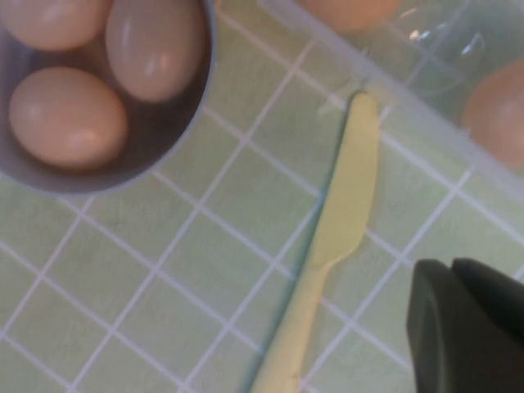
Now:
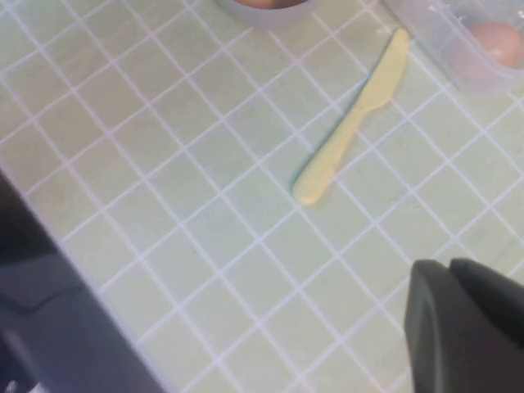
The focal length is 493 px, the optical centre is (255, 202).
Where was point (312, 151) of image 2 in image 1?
[258, 349]
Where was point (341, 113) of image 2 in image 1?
[289, 276]
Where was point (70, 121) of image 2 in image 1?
out of view
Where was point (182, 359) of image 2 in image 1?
out of view
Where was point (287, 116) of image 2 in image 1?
[207, 301]
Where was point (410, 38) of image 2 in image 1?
[380, 107]
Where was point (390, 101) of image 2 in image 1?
[365, 236]
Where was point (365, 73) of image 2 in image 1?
[315, 196]
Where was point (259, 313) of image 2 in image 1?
out of view
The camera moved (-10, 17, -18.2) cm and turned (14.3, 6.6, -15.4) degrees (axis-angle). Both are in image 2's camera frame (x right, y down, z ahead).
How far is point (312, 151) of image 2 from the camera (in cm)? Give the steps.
In image 1: (258, 349)
Lens distortion: small
Corrected for the turn = (258, 349) rotated by (-14.3, -6.6, 15.4) degrees = (136, 485)
Shift in y = 485 - 151 = 334 px
Pixels from centre = 485 - 202 = 283 px
Depth = (focal length · move down - pixels from centre · move ahead) / shift = (493 · 17 - 283 · (-18.2)) / 334 = (8381 - (-5150.6)) / 334 = 13531.6 / 334 = 40.5 cm
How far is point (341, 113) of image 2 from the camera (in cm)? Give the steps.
In image 1: (289, 276)
Lens distortion: small
Corrected for the turn = (289, 276) rotated by (-14.3, -6.6, 15.4) degrees = (193, 408)
Shift in y = 408 - 113 = 295 px
Pixels from centre = 408 - 202 = 206 px
Depth = (focal length · move down - pixels from centre · move ahead) / shift = (493 · 17 - 206 · (-18.2)) / 295 = (8381 - (-3749.2)) / 295 = 12130.2 / 295 = 41.1 cm
